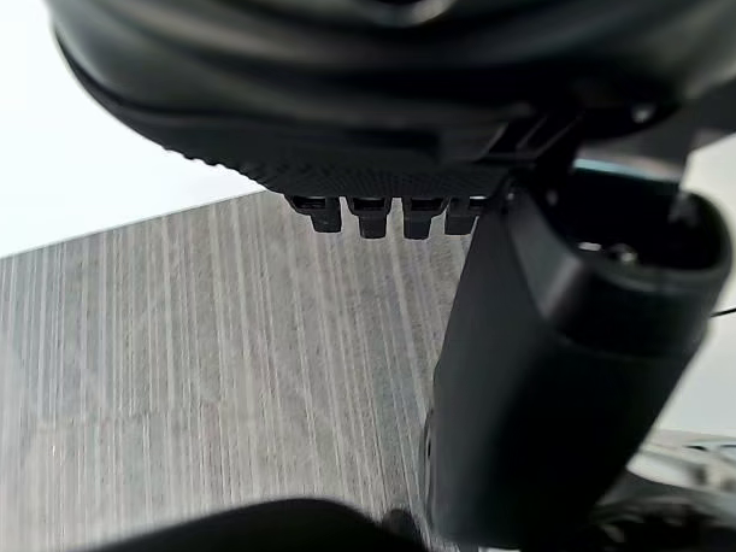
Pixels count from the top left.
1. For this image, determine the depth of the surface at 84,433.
About 67.8 centimeters.
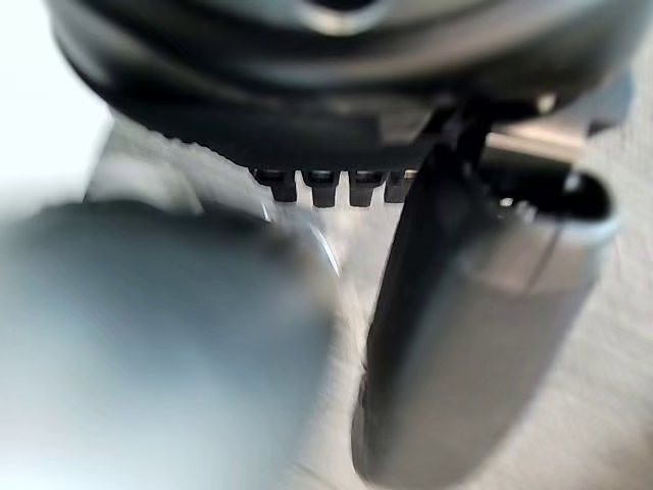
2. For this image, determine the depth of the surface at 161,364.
About 9.6 centimeters.
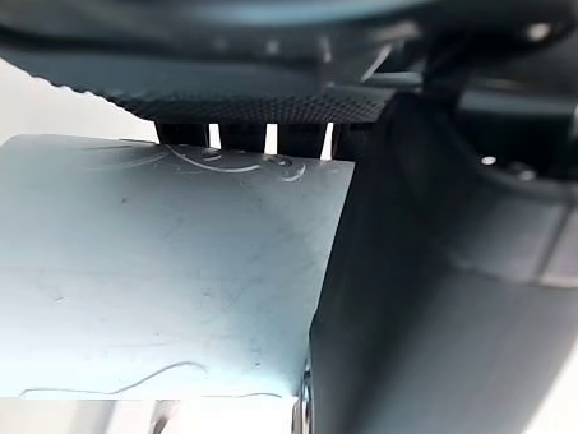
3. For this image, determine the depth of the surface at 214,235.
About 8.5 centimeters.
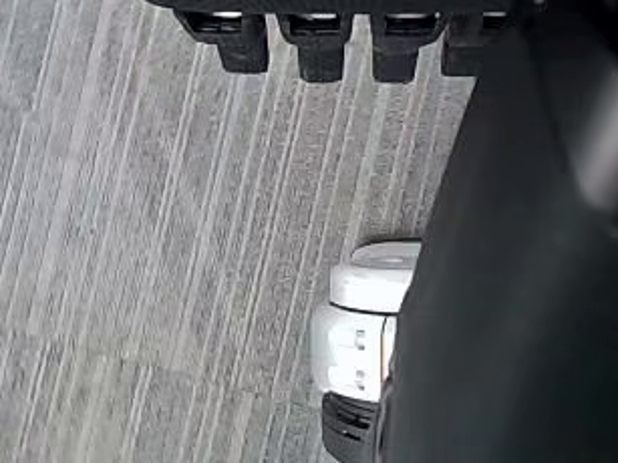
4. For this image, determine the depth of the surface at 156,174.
About 61.1 centimeters.
